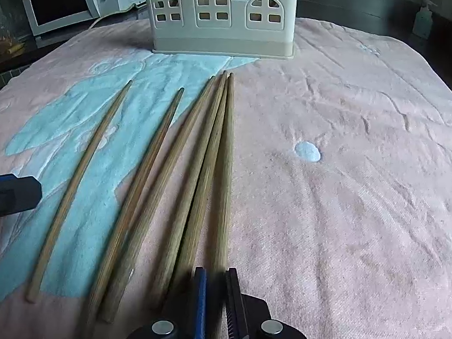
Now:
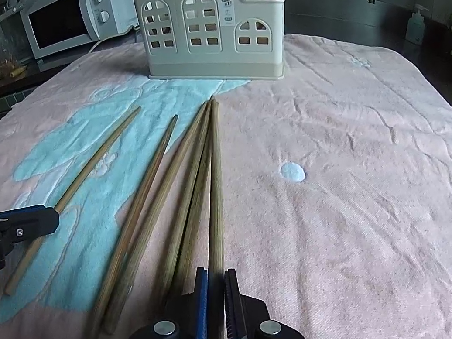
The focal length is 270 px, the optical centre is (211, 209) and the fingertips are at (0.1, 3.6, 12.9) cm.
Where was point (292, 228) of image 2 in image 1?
[310, 210]
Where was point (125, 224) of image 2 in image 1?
[126, 201]
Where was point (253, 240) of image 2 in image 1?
[268, 221]
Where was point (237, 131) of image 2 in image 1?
[247, 108]
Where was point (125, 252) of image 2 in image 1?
[126, 231]
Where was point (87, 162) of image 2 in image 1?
[84, 135]
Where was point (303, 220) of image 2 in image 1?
[321, 202]
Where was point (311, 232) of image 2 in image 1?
[330, 215]
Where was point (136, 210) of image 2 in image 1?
[138, 186]
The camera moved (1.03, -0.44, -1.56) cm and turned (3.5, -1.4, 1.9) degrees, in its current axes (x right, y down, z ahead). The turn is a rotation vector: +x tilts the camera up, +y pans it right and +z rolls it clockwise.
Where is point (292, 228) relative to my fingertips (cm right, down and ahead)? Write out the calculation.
In image 1: (310, 210)
Lens distortion: small
With the camera's turn undone = (310, 210) rotated by (-3.5, 1.4, -1.9) degrees = (318, 223)
Disparity in x = 318 - 292 = 26 px
Pixels from centre = 318 - 211 = 107 px
Depth = (focal length · move right - pixels from centre · move ahead) / disparity = (270 · 1.03 - 107 · (-1.56)) / 26 = (278.1 - (-166.92)) / 26 = 445.02 / 26 = 17.1 cm
Right of the camera ≈ 5.3 cm
Down from the camera ≈ 1.3 cm
From the fingertips = (right, down, depth) - fingertips = (5.3, 1.3, 17.1) - (0.1, 3.6, 12.9) = (5.2, -2.3, 4.2) cm
Would the fingertips close on that exact spot? no
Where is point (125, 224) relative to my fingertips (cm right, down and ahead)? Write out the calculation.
In image 1: (126, 201)
Lens distortion: small
With the camera's turn undone = (126, 201) rotated by (-3.5, 1.4, -1.9) degrees = (133, 220)
Disparity in x = 133 - 125 = 8 px, too small to triangulate
Depth by eye ≈ 17.9 cm
Right of the camera ≈ -5.9 cm
Down from the camera ≈ 1.1 cm
From the fingertips = (right, down, depth) - fingertips = (-5.9, 1.1, 17.9) - (0.1, 3.6, 12.9) = (-6.0, -2.5, 5.0) cm
Would the fingertips close on that exact spot? no
